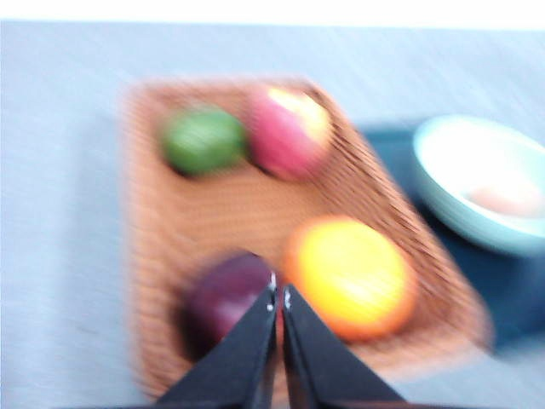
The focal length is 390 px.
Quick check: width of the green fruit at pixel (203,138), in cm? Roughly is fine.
7 centimetres.
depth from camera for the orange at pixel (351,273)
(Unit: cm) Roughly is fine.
23 centimetres.
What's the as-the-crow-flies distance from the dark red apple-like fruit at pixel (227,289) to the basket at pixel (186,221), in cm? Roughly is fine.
12 centimetres.
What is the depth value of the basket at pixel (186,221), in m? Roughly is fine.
0.32 metres.
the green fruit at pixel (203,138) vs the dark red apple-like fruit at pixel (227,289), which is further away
The green fruit.
